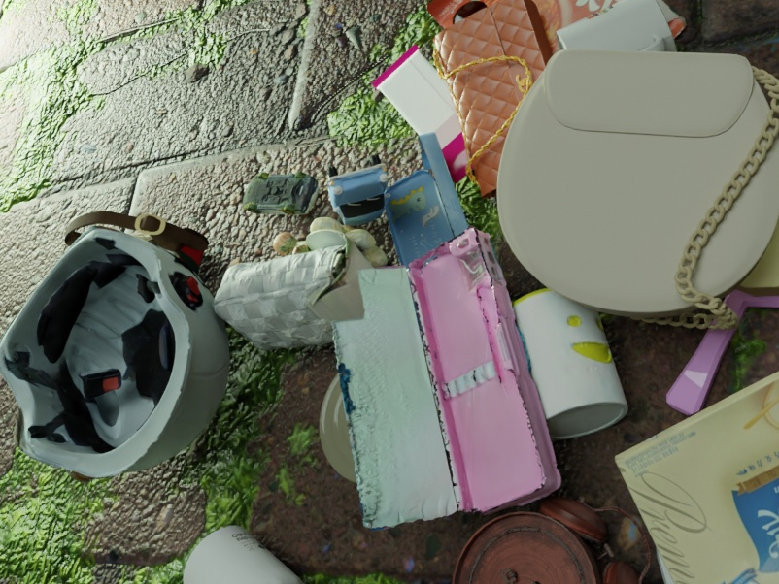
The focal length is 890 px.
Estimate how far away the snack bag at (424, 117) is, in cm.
97.3
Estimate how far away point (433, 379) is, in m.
0.70
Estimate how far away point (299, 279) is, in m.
0.85
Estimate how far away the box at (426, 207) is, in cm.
88.2
